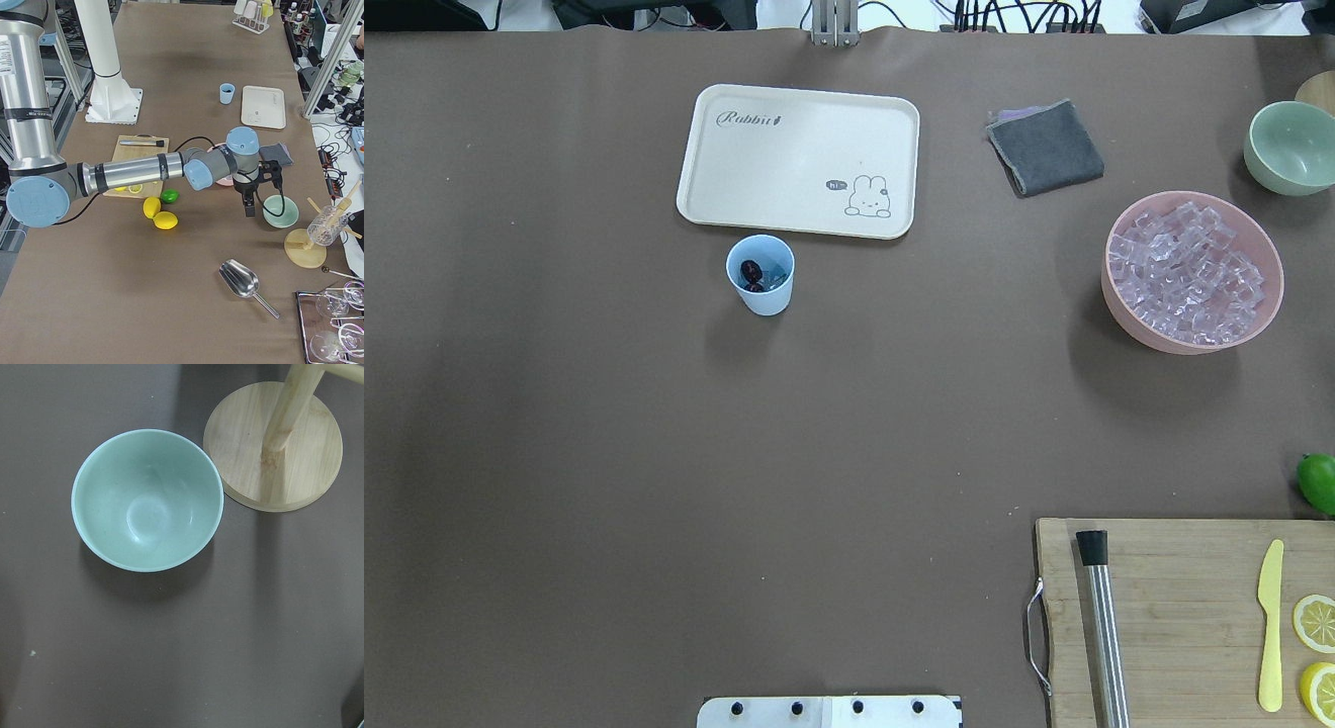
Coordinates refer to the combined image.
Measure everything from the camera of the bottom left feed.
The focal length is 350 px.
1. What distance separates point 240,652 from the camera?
336 mm
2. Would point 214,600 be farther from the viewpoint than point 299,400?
yes
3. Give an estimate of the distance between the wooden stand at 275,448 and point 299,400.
80 mm
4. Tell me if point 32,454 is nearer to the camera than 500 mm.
yes
